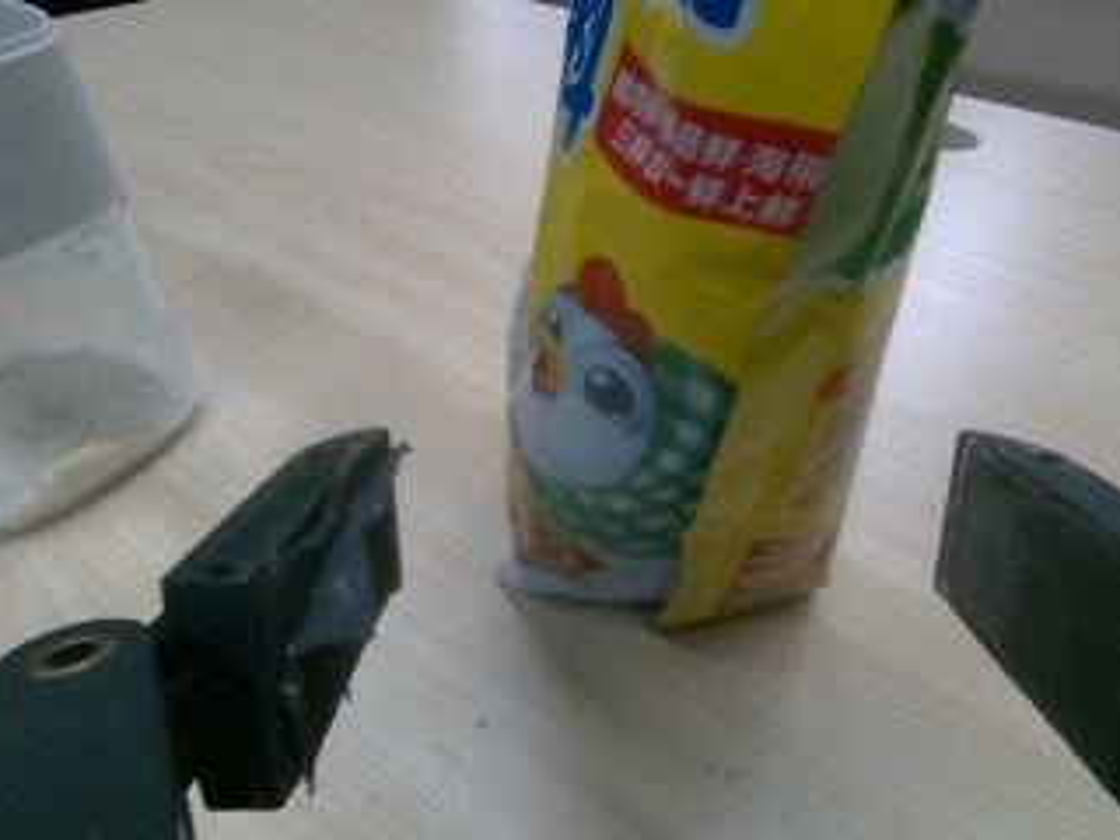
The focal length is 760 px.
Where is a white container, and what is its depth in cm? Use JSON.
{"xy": [22, 372], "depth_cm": 17.3}
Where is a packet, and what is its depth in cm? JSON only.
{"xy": [750, 120], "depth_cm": 7.7}
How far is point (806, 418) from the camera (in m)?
0.109
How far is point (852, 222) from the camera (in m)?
0.083
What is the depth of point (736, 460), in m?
0.114
